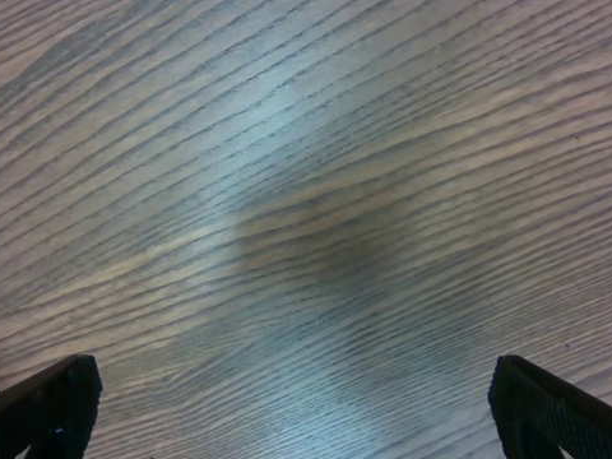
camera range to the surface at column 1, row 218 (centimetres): 22.4
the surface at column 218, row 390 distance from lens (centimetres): 24.3
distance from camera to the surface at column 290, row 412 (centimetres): 24.5
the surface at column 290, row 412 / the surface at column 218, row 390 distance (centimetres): 4.4
